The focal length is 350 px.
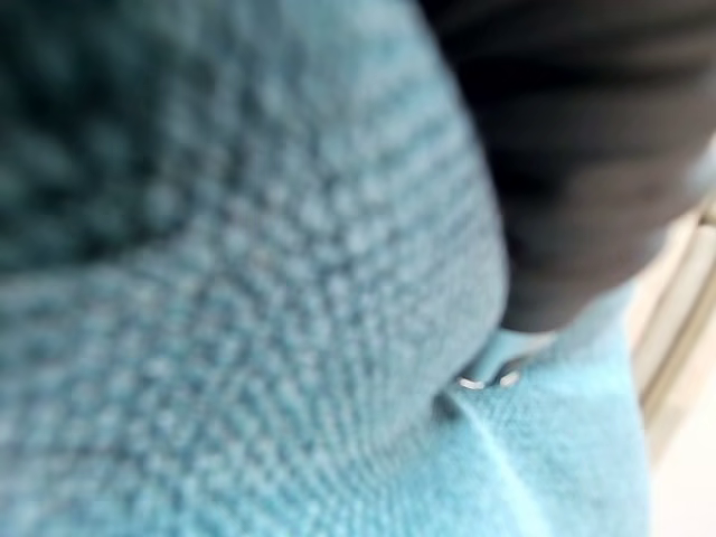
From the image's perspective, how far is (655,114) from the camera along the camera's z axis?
4.8 cm

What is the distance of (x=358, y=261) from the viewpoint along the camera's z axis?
0.171 feet

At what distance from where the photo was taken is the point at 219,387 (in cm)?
4.7

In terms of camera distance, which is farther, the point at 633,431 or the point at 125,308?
the point at 633,431

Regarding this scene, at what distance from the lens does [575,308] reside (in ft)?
0.267

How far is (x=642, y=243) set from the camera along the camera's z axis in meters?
0.069

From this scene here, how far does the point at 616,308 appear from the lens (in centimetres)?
10.5

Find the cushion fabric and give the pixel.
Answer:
[280,280]

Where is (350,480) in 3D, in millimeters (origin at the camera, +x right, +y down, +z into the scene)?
(-3, 35, 63)

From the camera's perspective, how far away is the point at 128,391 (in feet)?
0.142

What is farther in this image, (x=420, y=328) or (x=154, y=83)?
(x=420, y=328)

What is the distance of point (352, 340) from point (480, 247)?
30 mm

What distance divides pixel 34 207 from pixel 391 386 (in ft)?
0.180

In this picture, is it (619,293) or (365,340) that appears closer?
(365,340)

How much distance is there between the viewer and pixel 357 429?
62 mm

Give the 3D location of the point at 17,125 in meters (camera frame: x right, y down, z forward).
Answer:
(-0.034, -0.016, 0.034)

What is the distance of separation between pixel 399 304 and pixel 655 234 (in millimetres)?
53

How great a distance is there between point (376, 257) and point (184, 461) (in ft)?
0.125
